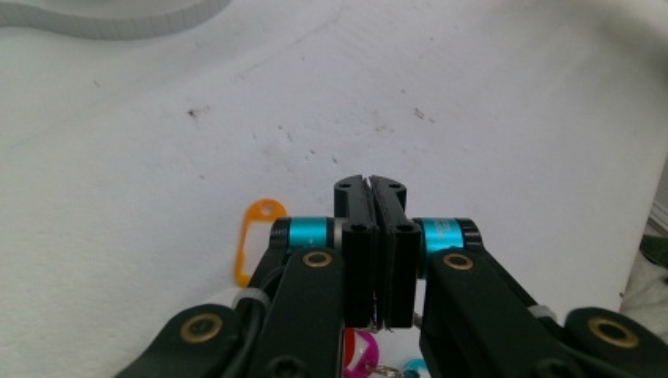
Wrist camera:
Can you estimate how far the pink tag @ (361,350) is from the point at (528,163) in millimeters? Use a full sentence. Answer: The real-world distance between the point at (528,163) and the pink tag @ (361,350) is approximately 171mm.
What's the depth of the point at (230,54) in this frame in millimeters? Use a full sentence. Answer: Measured from the camera, the point at (230,54) is 228mm away.
I want to know how far the pink tag @ (361,350) is from the camera. Report lengths in millimeters. Use a full sentence. Answer: The pink tag @ (361,350) sits 159mm from the camera.
How much further from the lens than the orange tag @ (256,240) is the point at (528,163) in millimeters? Use a full sentence. Answer: Taking the orange tag @ (256,240) as the reference, the point at (528,163) is farther away by 62mm.
How far apart are the point at (476,214) and the orange tag @ (256,240) in real space, point to point in millimeters? Use a full sentence. Answer: Measured point to point, the point at (476,214) and the orange tag @ (256,240) are 131mm apart.
distance from the point at (270,19) to the point at (522,147) in millimeters? Use a full sentence. Answer: The actual distance between the point at (270,19) and the point at (522,147) is close to 204mm.
Tell me how far into the scene the point at (60,259) sits, measured from the camera. Report lengths in millimeters. Use a full sentence. Answer: The distance between the lens and the point at (60,259) is 154mm.
Estimate how far from the lens the point at (476,214) is. Report lengths in millimeters. Use a full sentence. Answer: The point at (476,214) is at a depth of 207mm.
